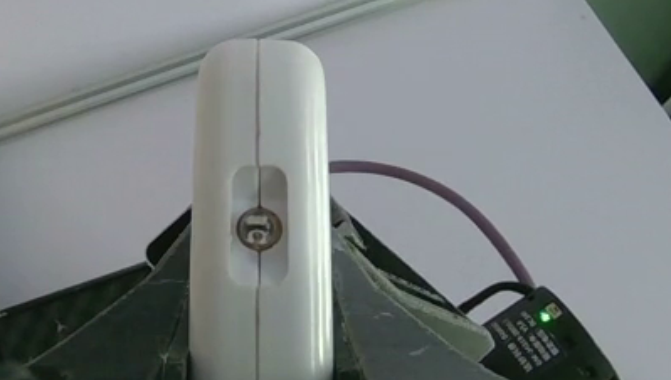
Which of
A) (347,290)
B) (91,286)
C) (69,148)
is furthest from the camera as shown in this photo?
(69,148)

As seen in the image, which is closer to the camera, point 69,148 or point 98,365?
point 98,365

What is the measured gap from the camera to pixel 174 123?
3.390 feet

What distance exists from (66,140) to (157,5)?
0.25 meters

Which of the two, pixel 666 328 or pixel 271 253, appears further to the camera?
pixel 666 328

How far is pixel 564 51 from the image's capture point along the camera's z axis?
3.593ft

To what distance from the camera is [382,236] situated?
98.2cm

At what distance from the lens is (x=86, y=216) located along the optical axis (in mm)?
979

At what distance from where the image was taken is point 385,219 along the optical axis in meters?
0.99

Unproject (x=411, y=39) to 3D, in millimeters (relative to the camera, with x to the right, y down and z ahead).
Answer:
(111, -227, 1098)

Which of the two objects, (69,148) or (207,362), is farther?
(69,148)

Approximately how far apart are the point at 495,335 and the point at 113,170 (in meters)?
0.79

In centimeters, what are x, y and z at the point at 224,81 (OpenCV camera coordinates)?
(-1.4, -1.4, 9.2)

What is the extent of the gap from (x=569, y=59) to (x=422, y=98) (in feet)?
0.73

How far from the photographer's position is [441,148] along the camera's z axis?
3.383ft

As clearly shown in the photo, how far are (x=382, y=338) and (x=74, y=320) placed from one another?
2.433 feet

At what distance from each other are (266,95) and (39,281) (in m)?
0.94

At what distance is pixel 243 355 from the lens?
85 mm

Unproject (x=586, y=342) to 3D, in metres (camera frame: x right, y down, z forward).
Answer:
(0.102, 0.062, 0.314)

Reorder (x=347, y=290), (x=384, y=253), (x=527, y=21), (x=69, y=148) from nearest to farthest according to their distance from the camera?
(x=347, y=290) → (x=384, y=253) → (x=69, y=148) → (x=527, y=21)

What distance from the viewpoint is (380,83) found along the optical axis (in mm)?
1068

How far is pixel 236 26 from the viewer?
1.04 meters

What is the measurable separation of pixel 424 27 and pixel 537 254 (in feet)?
1.23
